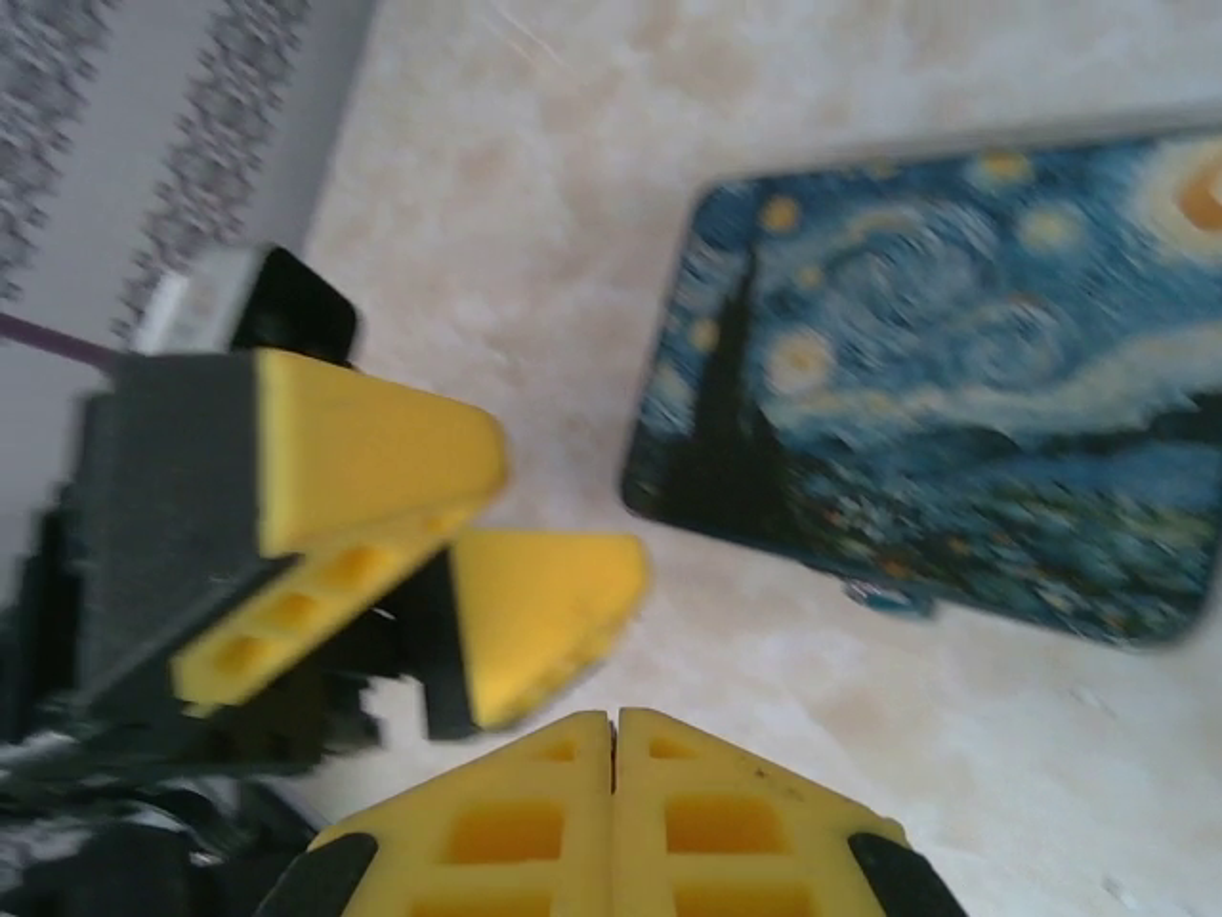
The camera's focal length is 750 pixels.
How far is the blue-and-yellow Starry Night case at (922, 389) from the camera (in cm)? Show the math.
Actual size: about 12.9 cm
Endpoints: (922, 163), (922, 595)
Size in pixels = 595 - 163 = 432 px
Distance from the camera = focal length * actual size / size in pixels = 750 * 12.9 / 432 = 22.4 cm
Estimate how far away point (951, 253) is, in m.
0.215
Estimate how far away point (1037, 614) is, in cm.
18.2
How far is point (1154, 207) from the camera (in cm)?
18.5
